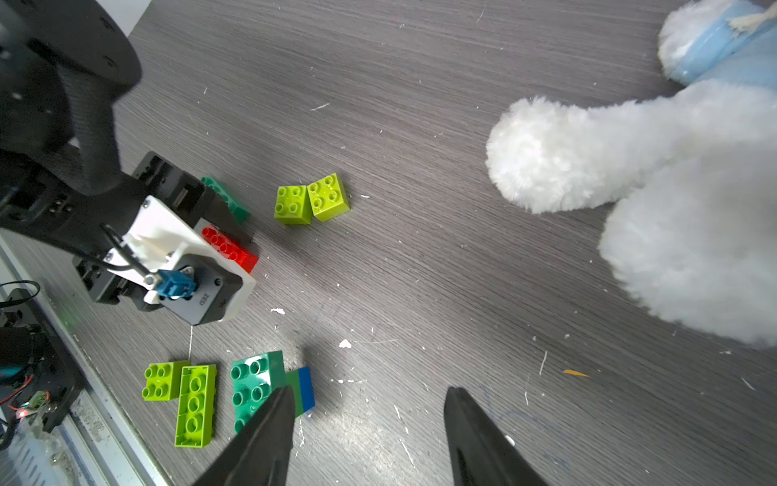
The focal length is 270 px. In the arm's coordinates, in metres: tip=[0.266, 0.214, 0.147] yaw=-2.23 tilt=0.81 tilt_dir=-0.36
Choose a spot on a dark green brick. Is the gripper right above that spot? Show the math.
Dark green brick: pixel (256, 387)
Spot straight below the gripper: (425, 364)
Offset right in the image ≈ -0.108 m
Offset up in the image ≈ -0.013 m
Image right, in the arm's axes = (cos(yaw), sin(yaw)) = (cos(-2.23), sin(-2.23)) = (-0.612, -0.790)
Image up, in the arm's axes = (-sin(yaw), cos(yaw)) = (0.790, -0.612)
Move = offset right · image right + offset up · image up = -0.108 · (-0.612, -0.790) + (-0.013) · (0.790, -0.612) = (0.056, 0.093) m
Target = tip + move = (0.266, 0.214) + (0.056, 0.093) = (0.322, 0.307) m
Length of the move = √(0.056² + 0.093²) = 0.109 m
Lined up (within 0.02 m)? 0.109 ≥ 0.02, so no
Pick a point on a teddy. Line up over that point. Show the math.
Teddy: pixel (631, 168)
Spot straight below the gripper: (425, 364)
Offset right in the image ≈ 0.129 m
Offset up in the image ≈ 0.106 m
Image right, in the arm's axes = (cos(yaw), sin(yaw)) = (cos(-2.23), sin(-2.23)) = (-0.612, -0.790)
Image up, in the arm's axes = (-sin(yaw), cos(yaw)) = (0.790, -0.612)
Move = offset right · image right + offset up · image up = 0.129 · (-0.612, -0.790) + 0.106 · (0.790, -0.612) = (0.005, -0.167) m
Target = tip + move = (0.266, 0.214) + (0.005, -0.167) = (0.271, 0.047) m
Length of the move = √(0.005² + (-0.167)²) = 0.167 m
Lined up before moving (within 0.02 m)? 0.167 ≥ 0.02, so no
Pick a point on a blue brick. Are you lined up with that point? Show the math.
Blue brick: pixel (306, 389)
Spot straight below the gripper: (425, 364)
Offset right in the image ≈ -0.099 m
Offset up in the image ≈ -0.021 m
Image right, in the arm's axes = (cos(yaw), sin(yaw)) = (cos(-2.23), sin(-2.23)) = (-0.612, -0.790)
Image up, in the arm's axes = (-sin(yaw), cos(yaw)) = (0.790, -0.612)
Move = offset right · image right + offset up · image up = -0.099 · (-0.612, -0.790) + (-0.021) · (0.790, -0.612) = (0.044, 0.091) m
Target = tip + move = (0.266, 0.214) + (0.044, 0.091) = (0.310, 0.305) m
Length of the move = √(0.044² + 0.091²) = 0.101 m
Lined up (within 0.02 m)? 0.101 ≥ 0.02, so no
